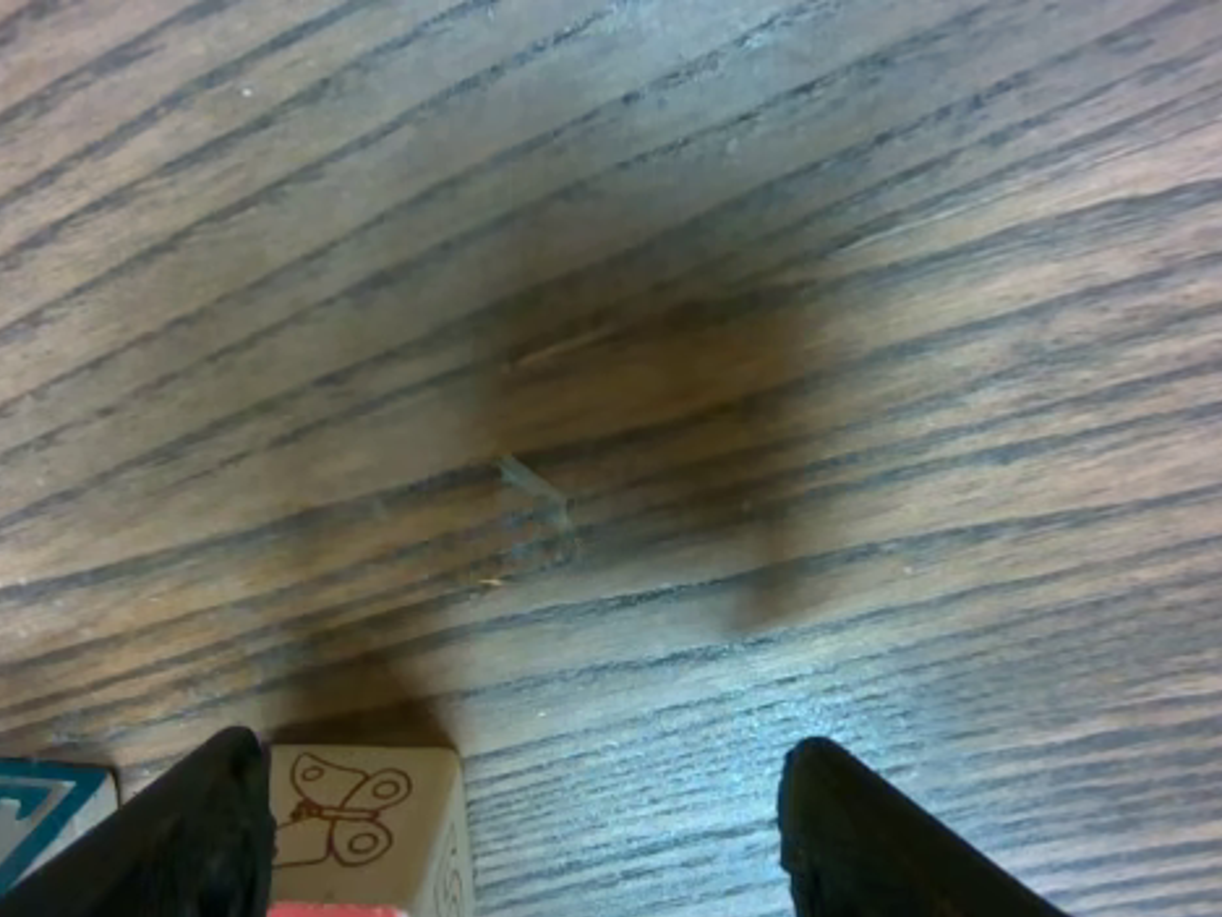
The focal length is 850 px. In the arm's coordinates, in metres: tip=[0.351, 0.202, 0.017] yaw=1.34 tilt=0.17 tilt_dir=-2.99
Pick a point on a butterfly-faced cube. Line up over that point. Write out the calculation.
Butterfly-faced cube: pixel (356, 805)
Going straight down, the gripper lands at: (557, 671)
Error right in the image: about -0.025 m
Error up in the image: about -0.014 m
Image right, in the arm's axes = (cos(yaw), sin(yaw)) = (cos(1.34), sin(1.34)) = (0.229, 0.973)
Image up, in the arm's axes = (-sin(yaw), cos(yaw)) = (-0.973, 0.229)
Move = error right * image right + error up * image up = -0.025 * (0.229, 0.973) + (-0.014) * (-0.973, 0.229) = (0.008, -0.028) m
Goal = tip + move = (0.351, 0.202) + (0.008, -0.028) = (0.359, 0.174) m
Length of the move = sqrt(0.008^2 + (-0.028)^2) = 0.029 m
Already lined up (within 0.02 m)? 0.029 >= 0.02, so no
